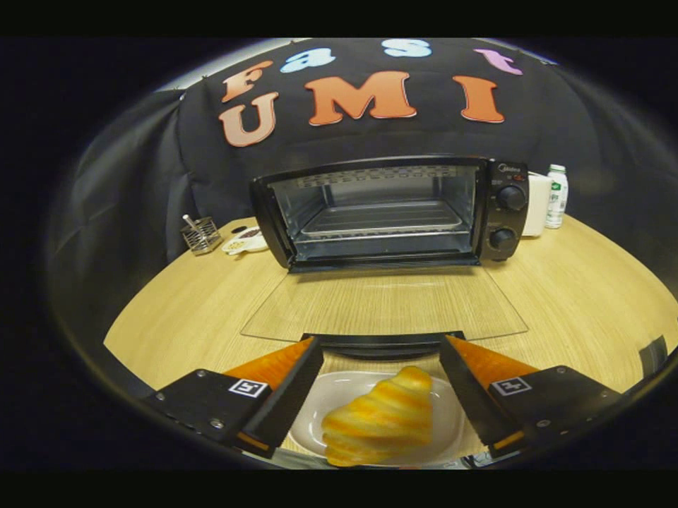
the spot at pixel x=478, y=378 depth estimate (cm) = 7
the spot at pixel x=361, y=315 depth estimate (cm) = 27
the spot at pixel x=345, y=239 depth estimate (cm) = 33
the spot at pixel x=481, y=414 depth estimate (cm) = 6
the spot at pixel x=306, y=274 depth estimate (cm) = 38
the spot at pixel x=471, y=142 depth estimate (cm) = 60
